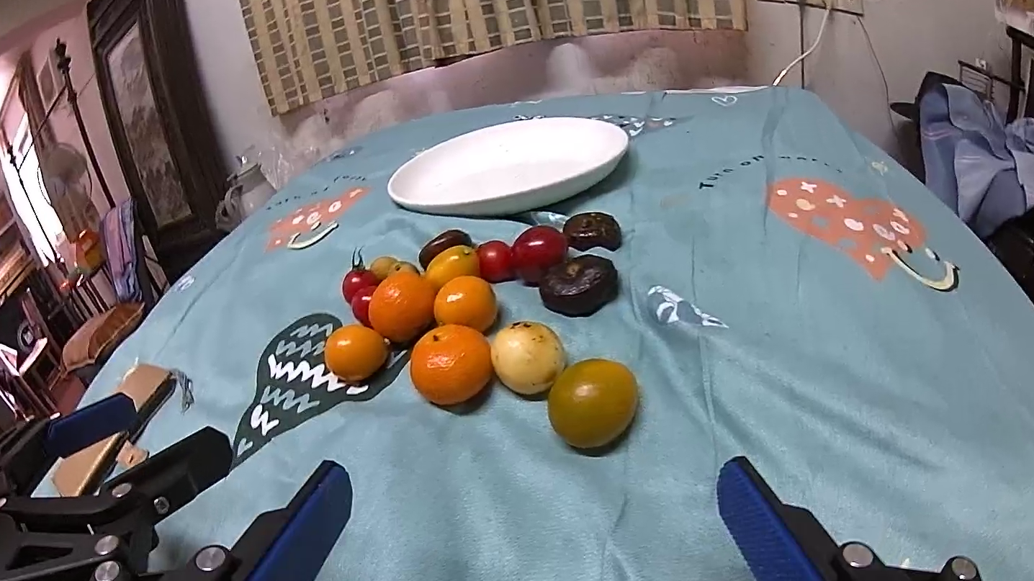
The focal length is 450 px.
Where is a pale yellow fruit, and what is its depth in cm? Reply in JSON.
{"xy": [528, 357], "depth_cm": 21.5}
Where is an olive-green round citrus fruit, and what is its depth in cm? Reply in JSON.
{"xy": [591, 404], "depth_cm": 18.3}
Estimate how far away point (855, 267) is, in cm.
23.6
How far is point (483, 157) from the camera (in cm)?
51.7
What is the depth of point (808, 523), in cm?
7.3
